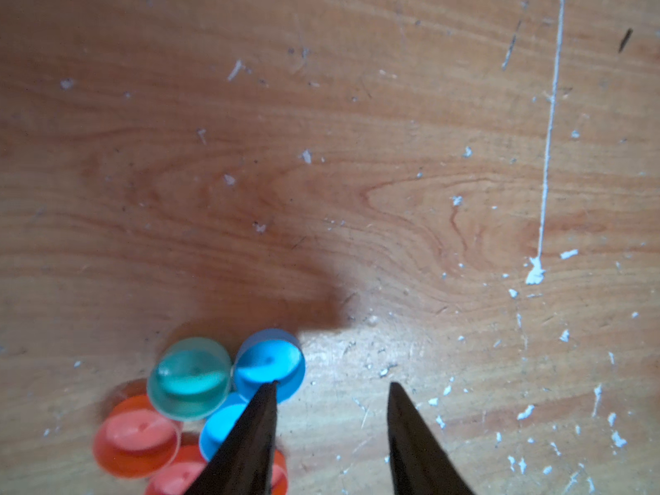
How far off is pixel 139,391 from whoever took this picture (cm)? Roughly 10.0 cm
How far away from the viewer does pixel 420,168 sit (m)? Roughly 0.108 m
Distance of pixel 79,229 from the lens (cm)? Roughly 8.4 cm
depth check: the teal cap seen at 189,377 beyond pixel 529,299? Nope
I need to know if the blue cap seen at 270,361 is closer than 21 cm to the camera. Yep
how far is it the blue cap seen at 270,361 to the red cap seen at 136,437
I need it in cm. Roughly 5.2 cm
